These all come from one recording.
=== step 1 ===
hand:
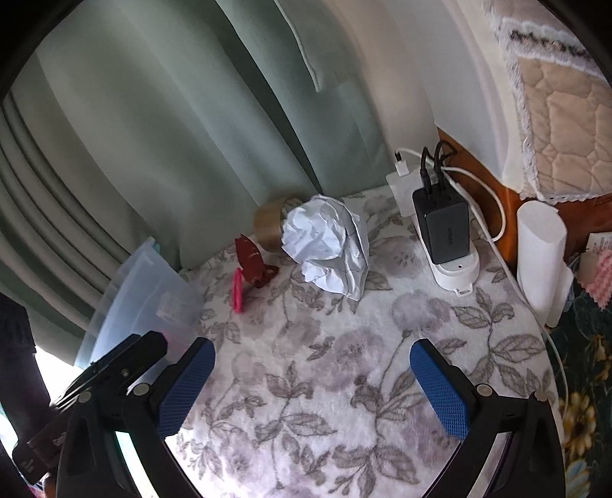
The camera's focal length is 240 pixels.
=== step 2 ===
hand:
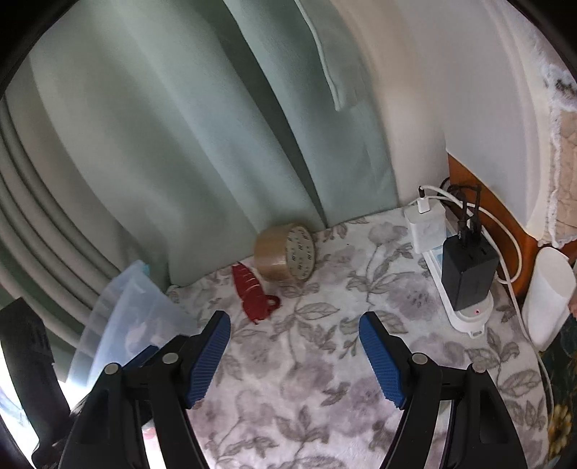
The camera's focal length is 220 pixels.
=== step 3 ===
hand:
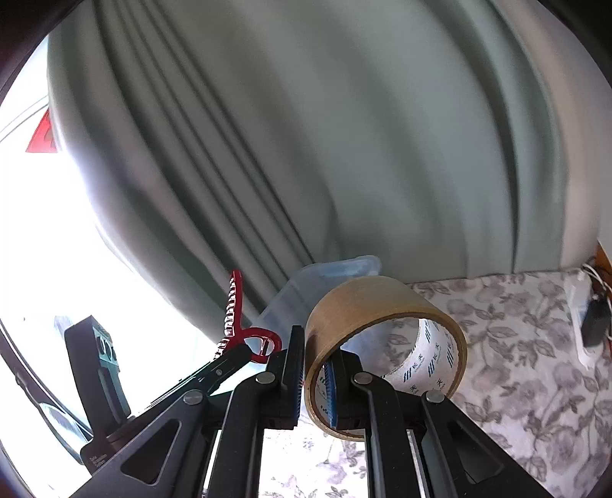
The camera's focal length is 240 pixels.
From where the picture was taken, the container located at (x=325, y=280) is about 52.0cm away.
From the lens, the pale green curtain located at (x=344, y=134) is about 36.1cm away.
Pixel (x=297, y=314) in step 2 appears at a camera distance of 29.4cm.
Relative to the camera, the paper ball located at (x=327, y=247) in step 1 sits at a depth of 24.8cm.
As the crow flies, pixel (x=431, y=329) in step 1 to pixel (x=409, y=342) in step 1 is 2.4cm.
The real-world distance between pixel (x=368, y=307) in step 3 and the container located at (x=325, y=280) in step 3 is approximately 42.0cm.
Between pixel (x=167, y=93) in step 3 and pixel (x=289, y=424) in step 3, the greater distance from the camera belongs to pixel (x=167, y=93) in step 3.
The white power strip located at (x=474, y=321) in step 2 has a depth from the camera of 15.2cm.
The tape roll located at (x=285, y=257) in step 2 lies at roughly 28.3cm from the camera.
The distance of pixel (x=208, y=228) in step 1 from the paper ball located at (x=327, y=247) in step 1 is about 30.8cm.
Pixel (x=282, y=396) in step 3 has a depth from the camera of 7.5cm.
